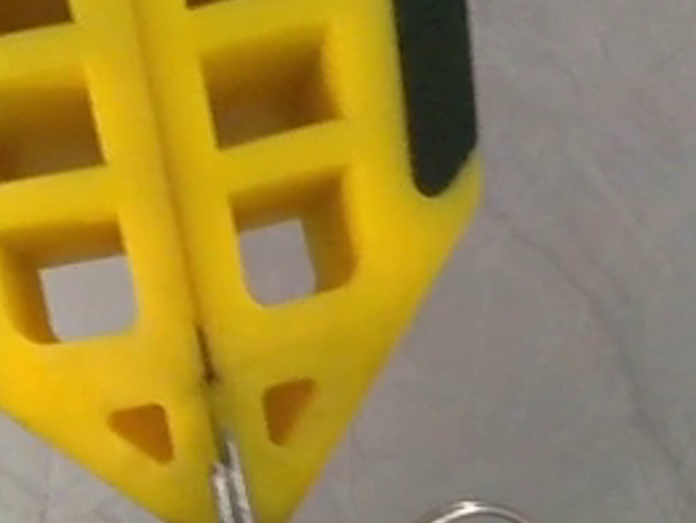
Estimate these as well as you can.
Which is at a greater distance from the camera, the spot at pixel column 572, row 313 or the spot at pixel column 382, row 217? spot at pixel column 572, row 313
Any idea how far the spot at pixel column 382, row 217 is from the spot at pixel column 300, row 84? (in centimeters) 1.3
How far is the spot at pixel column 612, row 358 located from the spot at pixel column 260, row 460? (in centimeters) 31.6
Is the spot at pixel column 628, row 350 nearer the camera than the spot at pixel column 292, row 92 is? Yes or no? No
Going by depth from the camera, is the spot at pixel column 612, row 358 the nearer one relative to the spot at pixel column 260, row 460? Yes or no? No
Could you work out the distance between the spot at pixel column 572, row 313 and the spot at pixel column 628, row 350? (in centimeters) 2.3
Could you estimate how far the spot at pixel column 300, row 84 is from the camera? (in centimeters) 8.9
